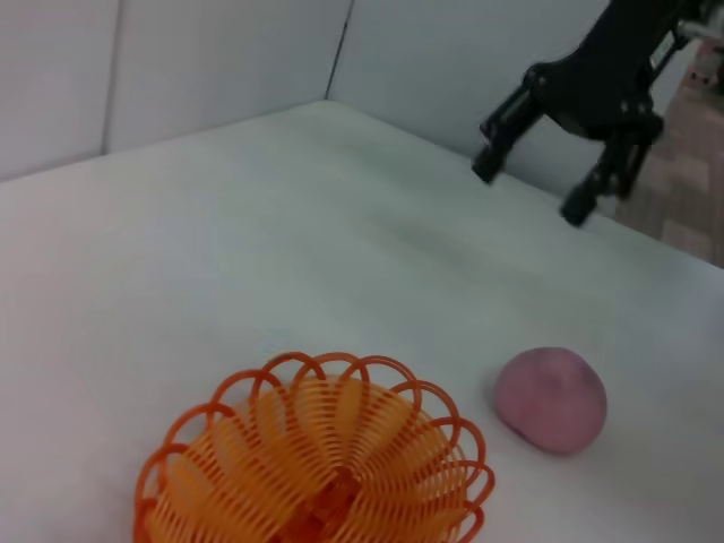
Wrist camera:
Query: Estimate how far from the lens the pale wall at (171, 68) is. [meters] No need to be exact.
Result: Approximately 0.57 meters.
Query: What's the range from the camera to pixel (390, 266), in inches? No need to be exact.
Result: Approximately 21 inches.
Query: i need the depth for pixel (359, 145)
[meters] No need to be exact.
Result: Approximately 0.75 meters.
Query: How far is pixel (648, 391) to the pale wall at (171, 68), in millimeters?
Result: Approximately 440 millimeters.
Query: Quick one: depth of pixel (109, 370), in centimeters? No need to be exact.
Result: Approximately 35 centimeters.
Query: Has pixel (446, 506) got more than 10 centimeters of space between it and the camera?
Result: Yes.
